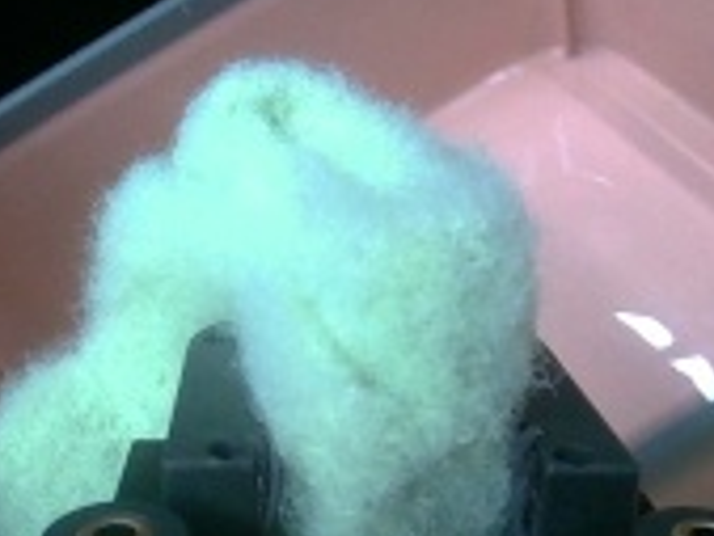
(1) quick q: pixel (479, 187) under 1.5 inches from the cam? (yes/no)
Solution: No
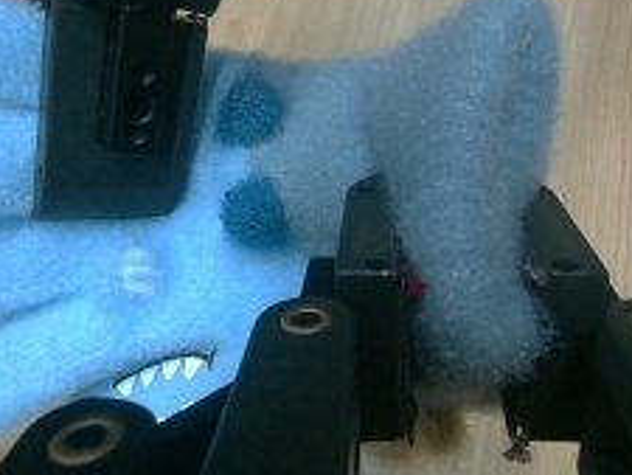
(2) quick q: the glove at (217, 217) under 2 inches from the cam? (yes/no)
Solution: No
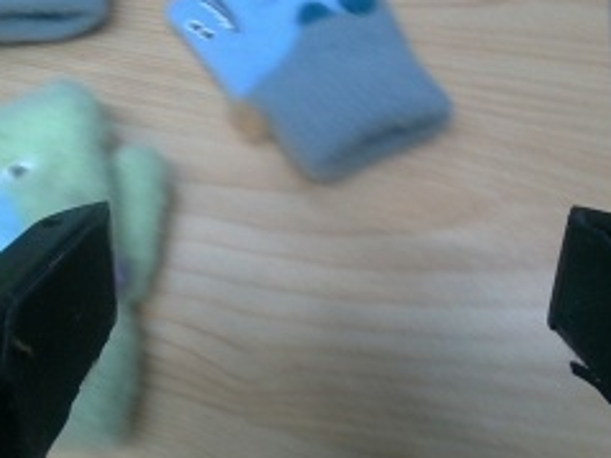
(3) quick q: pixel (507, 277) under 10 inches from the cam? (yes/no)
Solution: Yes
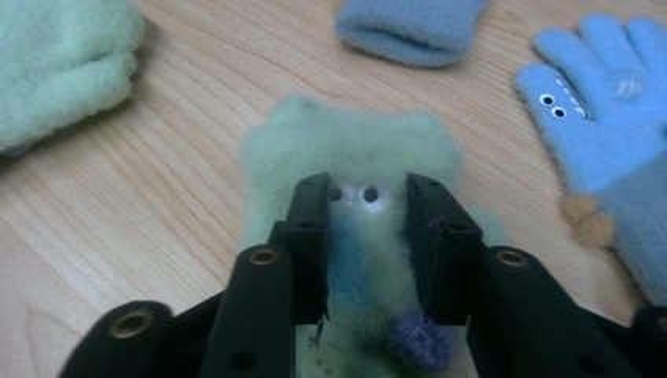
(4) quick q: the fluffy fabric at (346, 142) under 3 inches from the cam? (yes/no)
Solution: No
